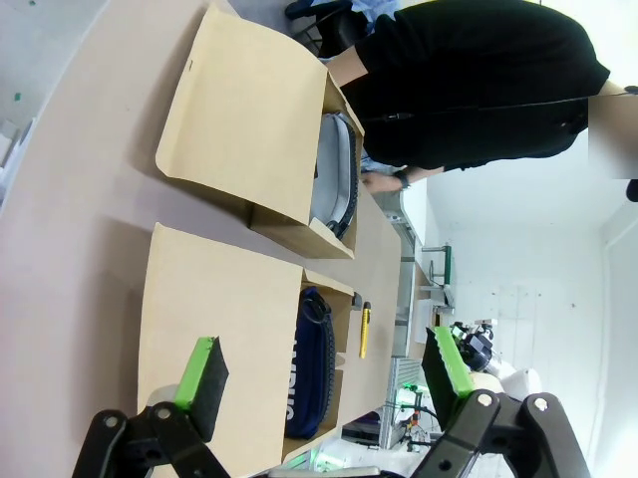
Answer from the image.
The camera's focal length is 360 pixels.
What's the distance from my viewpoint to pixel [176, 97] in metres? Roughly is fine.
approx. 0.32 m
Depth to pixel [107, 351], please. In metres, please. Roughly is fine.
approx. 0.27 m
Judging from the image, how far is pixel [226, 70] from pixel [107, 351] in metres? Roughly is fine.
approx. 0.32 m
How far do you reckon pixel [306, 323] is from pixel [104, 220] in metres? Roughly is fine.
approx. 0.30 m
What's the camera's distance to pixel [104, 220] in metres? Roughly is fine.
approx. 0.27 m
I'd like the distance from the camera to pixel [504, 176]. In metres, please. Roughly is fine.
approx. 3.00 m
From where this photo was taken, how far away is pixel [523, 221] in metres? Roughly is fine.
approx. 3.49 m
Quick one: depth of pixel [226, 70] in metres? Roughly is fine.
approx. 0.37 m
